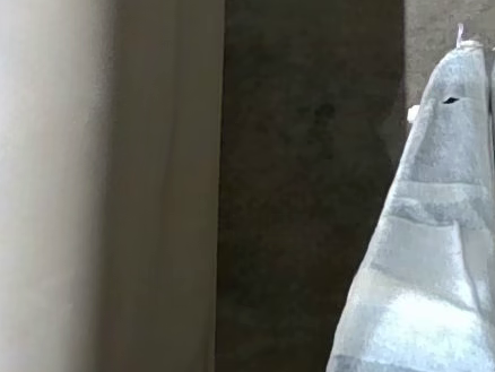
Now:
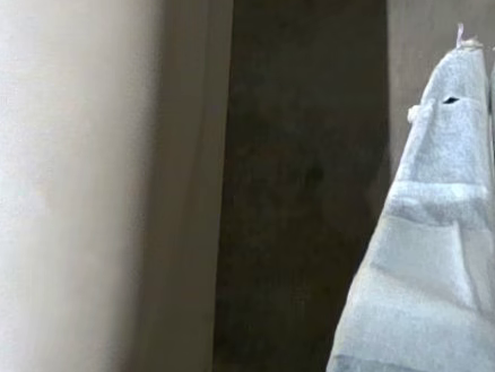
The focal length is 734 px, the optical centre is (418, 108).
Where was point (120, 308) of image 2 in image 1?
[73, 349]
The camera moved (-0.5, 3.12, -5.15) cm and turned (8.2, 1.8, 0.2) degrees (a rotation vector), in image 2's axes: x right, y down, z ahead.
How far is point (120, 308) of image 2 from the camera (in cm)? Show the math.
In image 1: (73, 349)
Lens distortion: small
With the camera's turn undone = (73, 349) rotated by (-8.2, -1.8, -0.2) degrees = (23, 478)
Shift in y = 478 - 308 = 170 px
Pixels from centre = 478 - 108 = 370 px
Depth = (focal length · move down - pixels from centre · move ahead) / shift = (734 · 3.12 - 370 · (-5.15)) / 170 = (2290.08 - (-1905.5)) / 170 = 4195.58 / 170 = 24.7 cm
